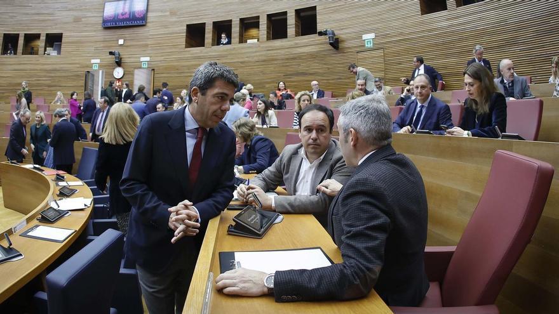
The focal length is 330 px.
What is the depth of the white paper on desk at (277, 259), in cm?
107.2
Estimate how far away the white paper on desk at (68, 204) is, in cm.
240.0
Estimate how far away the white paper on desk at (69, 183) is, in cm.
322.5
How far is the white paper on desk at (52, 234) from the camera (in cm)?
180.8
